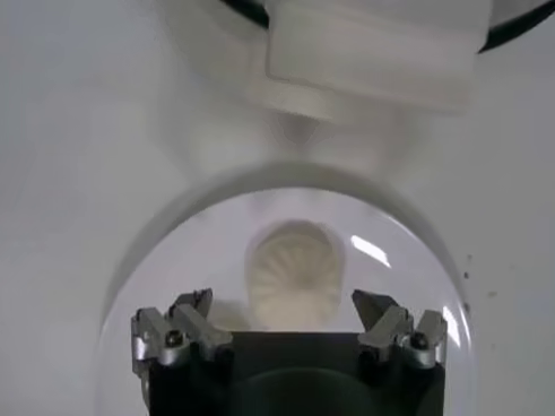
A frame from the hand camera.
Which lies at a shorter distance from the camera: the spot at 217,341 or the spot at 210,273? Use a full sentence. Of the spot at 217,341 and the spot at 210,273, the shallower in depth is the spot at 217,341.
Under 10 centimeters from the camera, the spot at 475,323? No.
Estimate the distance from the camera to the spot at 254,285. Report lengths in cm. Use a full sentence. The spot at 254,285 has a depth from the camera of 31.0 centimeters.
